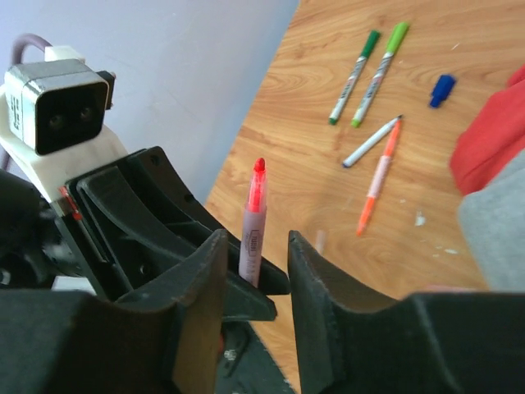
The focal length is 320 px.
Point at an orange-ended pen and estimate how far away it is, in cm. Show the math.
Position in the image: (381, 168)
Edges: (358, 235), (400, 116)
Size in pixels = √((400 − 358)² + (235 − 116)²) = 126 px
Physical size ≈ 14.2 cm
Depth = focal length × physical size / size in pixels = 320 × 14.2 / 126 = 36.1 cm
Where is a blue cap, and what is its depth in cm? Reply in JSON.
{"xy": [445, 84], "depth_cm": 31.6}
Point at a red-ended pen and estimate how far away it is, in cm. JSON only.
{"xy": [254, 221], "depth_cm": 15.1}
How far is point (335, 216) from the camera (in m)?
0.39
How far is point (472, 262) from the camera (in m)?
0.25
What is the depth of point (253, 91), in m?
0.75
